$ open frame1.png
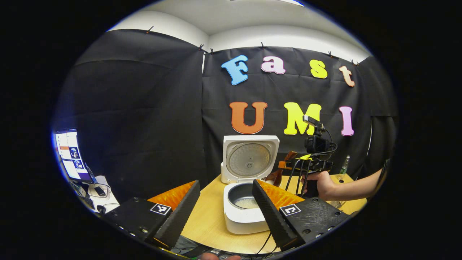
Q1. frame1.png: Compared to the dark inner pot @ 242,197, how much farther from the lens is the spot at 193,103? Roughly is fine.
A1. My estimate is 43 cm.

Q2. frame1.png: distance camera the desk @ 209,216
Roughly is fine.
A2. Somewhere near 36 cm.

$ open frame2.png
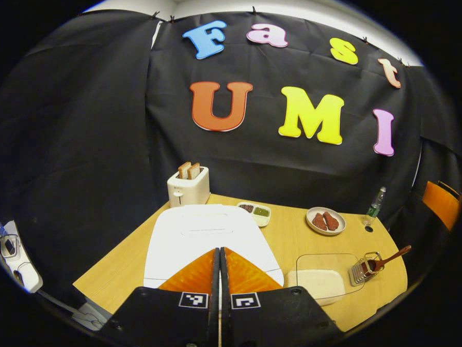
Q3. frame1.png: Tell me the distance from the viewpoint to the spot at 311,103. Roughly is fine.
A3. The spot at 311,103 sits about 74 cm away.

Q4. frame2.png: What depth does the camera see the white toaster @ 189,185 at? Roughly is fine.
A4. That's 55 cm.

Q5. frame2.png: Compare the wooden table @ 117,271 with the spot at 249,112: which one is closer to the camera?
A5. The nearer one is the wooden table @ 117,271.

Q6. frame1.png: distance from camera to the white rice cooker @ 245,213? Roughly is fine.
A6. Close to 27 cm.

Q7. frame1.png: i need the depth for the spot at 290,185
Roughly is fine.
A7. I'd estimate 60 cm.

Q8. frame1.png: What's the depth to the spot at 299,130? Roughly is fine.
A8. 80 cm, roughly.

